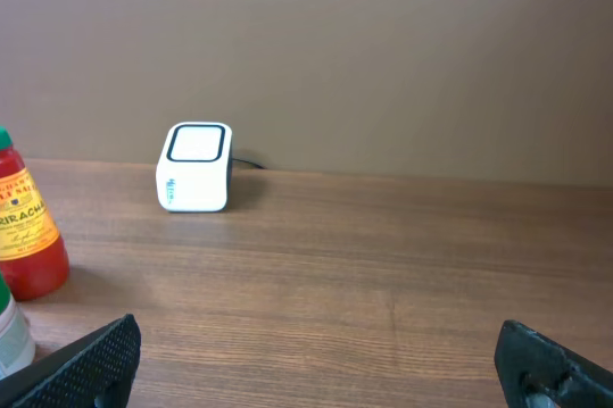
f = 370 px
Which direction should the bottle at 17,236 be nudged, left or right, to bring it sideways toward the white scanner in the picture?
Right.
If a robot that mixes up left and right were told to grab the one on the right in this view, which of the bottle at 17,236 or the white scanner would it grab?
The bottle.
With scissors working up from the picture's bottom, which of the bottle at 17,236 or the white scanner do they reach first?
The bottle.
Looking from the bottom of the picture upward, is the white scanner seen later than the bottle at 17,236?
Yes.
